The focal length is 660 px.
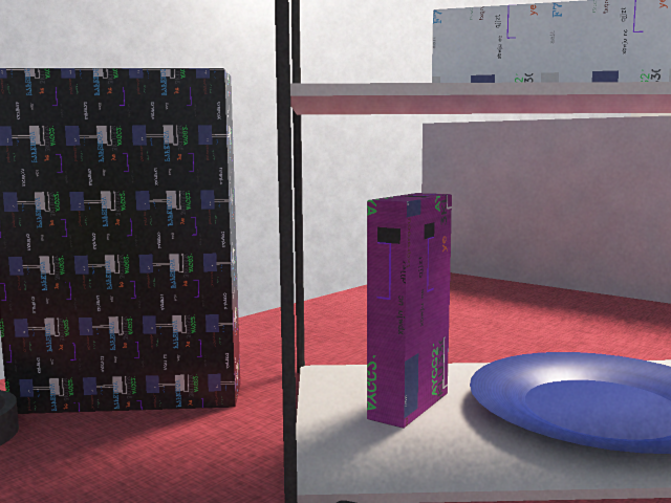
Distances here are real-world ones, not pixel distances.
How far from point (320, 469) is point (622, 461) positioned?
0.22 m

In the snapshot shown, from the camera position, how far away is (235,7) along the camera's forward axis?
2.71m

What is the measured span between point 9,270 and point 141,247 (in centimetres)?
11.2

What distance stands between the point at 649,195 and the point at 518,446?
0.61 m

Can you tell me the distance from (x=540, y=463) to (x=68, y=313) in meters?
0.40

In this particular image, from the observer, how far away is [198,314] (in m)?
0.58

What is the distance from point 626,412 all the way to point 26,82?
563 millimetres

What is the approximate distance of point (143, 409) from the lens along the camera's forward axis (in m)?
0.59

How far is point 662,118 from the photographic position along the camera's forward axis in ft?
3.08

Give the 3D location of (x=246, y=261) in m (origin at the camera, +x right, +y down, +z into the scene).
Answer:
(-0.388, 0.044, 2.886)

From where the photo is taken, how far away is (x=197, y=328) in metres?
0.58

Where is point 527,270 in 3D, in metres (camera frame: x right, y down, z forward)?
(0.322, 0.033, 1.105)

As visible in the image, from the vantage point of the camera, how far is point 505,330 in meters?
0.83

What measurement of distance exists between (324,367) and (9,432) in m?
0.29

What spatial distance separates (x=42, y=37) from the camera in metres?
2.44

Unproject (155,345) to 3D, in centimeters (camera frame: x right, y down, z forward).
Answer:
(-15.8, 8.2, 57.8)

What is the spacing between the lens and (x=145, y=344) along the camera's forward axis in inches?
22.72

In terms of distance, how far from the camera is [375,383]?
0.54 meters
